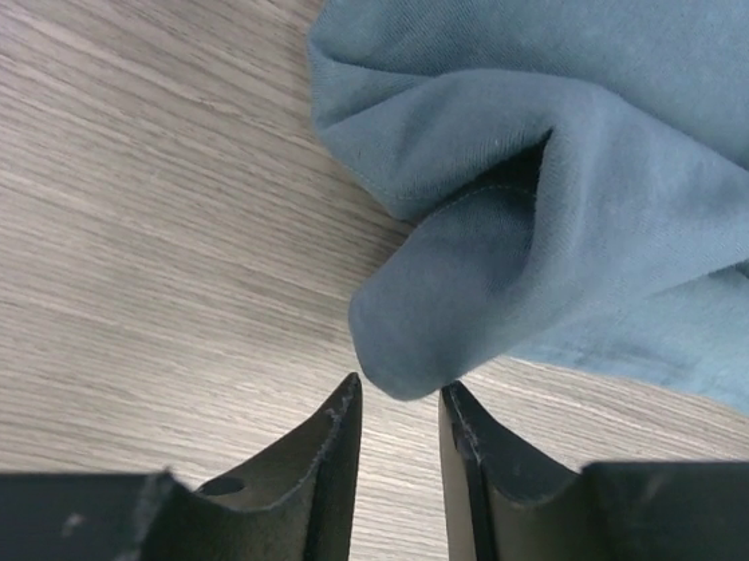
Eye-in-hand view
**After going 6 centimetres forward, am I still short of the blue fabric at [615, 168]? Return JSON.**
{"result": false}

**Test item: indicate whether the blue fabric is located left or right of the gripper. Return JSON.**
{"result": "right"}

